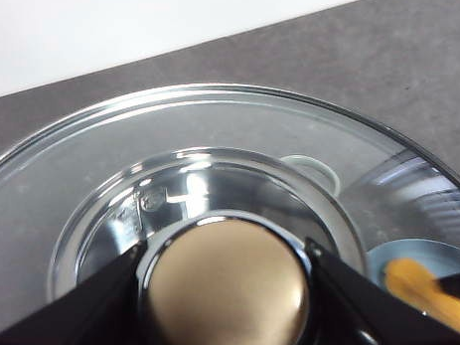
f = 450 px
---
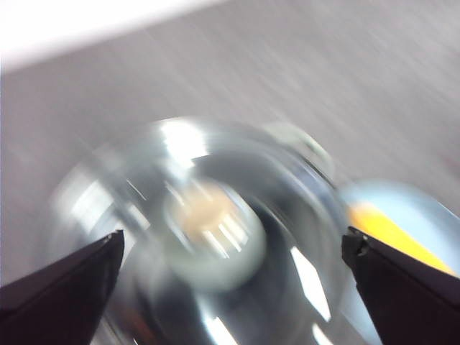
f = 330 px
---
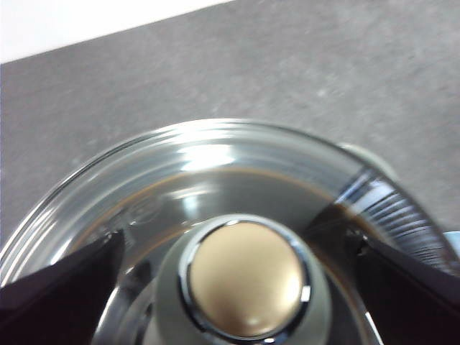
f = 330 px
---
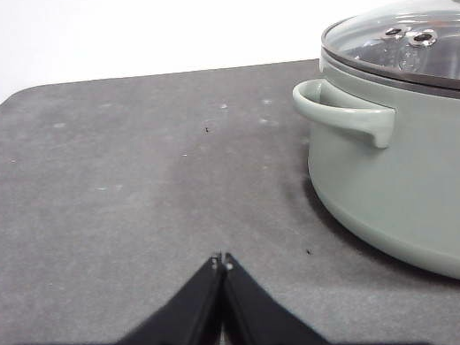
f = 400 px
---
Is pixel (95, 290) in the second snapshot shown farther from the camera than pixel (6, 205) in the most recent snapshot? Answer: No
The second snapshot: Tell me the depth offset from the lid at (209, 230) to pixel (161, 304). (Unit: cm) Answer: 6.2 cm
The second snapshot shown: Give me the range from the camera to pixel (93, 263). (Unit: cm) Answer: 10.4 cm
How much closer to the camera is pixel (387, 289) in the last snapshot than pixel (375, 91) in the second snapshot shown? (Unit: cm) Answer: 25.7 cm
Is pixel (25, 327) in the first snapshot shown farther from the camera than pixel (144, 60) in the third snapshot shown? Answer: No
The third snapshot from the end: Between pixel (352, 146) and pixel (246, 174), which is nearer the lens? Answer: Pixel (246, 174)
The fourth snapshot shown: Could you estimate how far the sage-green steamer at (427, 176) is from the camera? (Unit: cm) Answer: 23.6 cm
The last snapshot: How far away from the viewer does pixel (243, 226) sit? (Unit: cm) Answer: 34.3 cm
